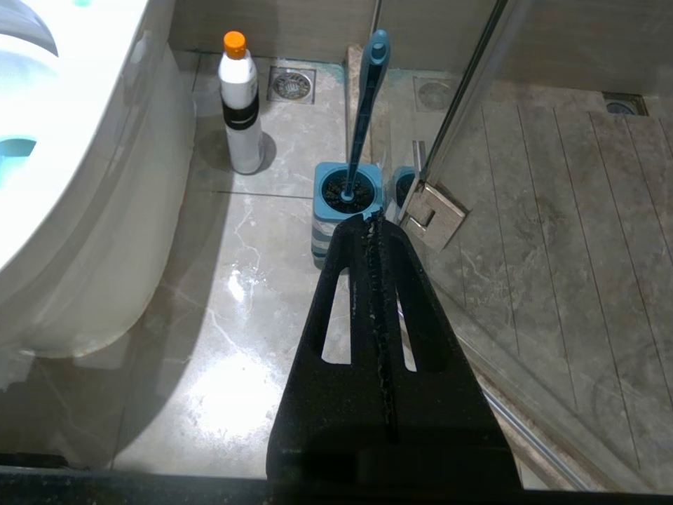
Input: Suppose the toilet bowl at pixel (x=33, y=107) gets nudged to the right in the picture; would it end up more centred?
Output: yes
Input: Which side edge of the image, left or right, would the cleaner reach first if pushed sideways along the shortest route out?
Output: left
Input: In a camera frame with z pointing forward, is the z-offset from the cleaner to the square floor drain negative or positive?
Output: positive
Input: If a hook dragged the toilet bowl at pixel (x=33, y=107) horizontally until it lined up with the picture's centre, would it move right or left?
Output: right
